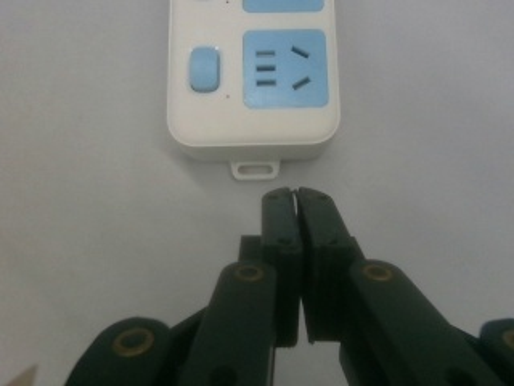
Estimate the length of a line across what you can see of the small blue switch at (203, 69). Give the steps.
True size: about 1.2 cm
Edges: (190, 69), (219, 69)
Size in the image = 219 - 190 = 29 px
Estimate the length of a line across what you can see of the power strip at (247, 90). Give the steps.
True size: about 7.0 cm
Edges: (167, 90), (338, 90)
Size in the image = 338 - 167 = 171 px
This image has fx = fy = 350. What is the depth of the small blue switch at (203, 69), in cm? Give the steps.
Depth = focal length * true size / size in the image = 350 * 1.2 / 29 = 14.5 cm
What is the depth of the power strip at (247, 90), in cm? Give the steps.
Depth = focal length * true size / size in the image = 350 * 7.0 / 171 = 14.3 cm
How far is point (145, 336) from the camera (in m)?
0.06
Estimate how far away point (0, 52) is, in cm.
17.6
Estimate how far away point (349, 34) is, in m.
0.18
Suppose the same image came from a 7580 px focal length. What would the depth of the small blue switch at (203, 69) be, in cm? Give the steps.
Depth = focal length * true size / size in the image = 7580 * 1.2 / 29 = 313.7 cm
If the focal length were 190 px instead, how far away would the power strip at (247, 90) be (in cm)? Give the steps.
Depth = focal length * true size / size in the image = 190 * 7.0 / 171 = 7.8 cm
